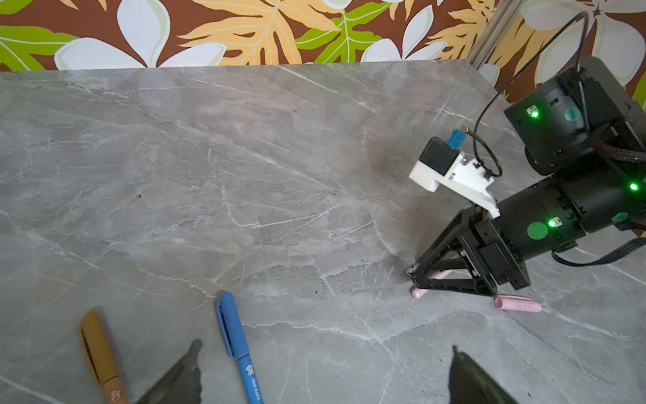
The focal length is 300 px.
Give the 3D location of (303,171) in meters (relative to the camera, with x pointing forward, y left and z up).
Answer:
(0.415, 0.028, 0.039)

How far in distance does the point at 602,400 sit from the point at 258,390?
381 mm

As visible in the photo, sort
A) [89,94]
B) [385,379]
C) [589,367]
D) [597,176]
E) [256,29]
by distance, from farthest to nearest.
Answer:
[256,29]
[89,94]
[589,367]
[385,379]
[597,176]

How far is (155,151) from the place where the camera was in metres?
0.377

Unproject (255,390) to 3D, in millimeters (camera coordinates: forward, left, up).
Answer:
(255, 58, -151)

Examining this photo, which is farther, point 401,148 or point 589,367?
point 401,148

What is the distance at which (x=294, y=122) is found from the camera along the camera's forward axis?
0.466 m

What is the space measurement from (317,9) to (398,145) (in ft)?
0.838

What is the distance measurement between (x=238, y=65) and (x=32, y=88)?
0.276 m

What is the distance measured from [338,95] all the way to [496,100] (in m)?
0.375

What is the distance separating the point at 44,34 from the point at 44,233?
258mm

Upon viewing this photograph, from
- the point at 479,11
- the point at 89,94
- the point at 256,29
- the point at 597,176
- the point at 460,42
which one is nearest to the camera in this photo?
the point at 597,176

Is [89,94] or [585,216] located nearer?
[585,216]

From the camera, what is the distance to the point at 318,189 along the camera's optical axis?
1.326 ft

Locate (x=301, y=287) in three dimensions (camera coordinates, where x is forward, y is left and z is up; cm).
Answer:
(32.4, 2.3, -8.7)

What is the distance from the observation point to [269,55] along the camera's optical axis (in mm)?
530

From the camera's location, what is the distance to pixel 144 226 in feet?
1.054

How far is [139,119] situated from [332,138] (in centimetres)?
26.9

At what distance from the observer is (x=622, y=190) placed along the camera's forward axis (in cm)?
23.0

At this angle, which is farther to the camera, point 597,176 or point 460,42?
point 460,42

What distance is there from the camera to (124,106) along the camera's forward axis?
15.94 inches

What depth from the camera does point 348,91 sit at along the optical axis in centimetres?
54.7

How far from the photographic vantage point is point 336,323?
0.311 meters
